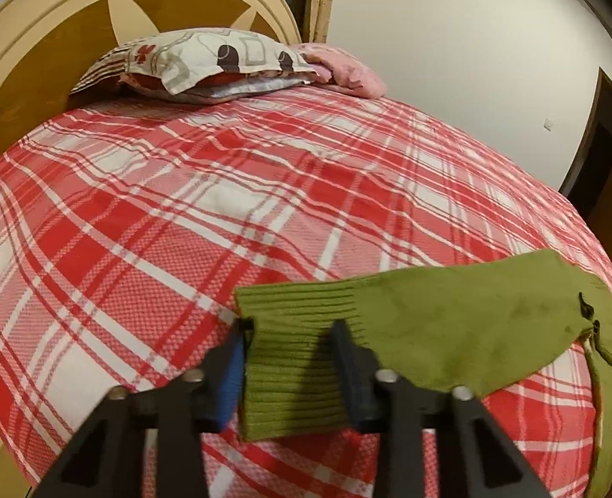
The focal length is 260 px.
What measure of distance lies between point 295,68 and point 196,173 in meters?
0.60

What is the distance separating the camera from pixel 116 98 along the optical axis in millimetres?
409

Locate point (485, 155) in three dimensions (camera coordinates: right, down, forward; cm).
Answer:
(60.2, -31.5, 67.6)

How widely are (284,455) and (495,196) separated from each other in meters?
0.49

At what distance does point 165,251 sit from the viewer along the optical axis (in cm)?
14.1

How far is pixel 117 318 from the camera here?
106 millimetres

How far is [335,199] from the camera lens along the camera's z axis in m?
0.21

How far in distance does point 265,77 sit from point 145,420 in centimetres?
67.3

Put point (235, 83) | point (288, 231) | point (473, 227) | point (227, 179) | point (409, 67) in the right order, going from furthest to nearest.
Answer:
point (409, 67) → point (235, 83) → point (473, 227) → point (227, 179) → point (288, 231)

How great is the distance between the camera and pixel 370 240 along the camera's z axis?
0.18m

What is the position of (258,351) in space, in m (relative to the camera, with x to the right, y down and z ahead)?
(-0.021, 0.044, 0.106)

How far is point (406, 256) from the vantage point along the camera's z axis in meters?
0.18

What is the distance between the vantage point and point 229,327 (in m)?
0.12

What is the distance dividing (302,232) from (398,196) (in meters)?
0.13

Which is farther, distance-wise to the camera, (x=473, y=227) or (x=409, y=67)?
(x=409, y=67)

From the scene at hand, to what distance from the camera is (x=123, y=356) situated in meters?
0.10

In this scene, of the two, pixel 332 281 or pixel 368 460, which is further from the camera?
pixel 332 281
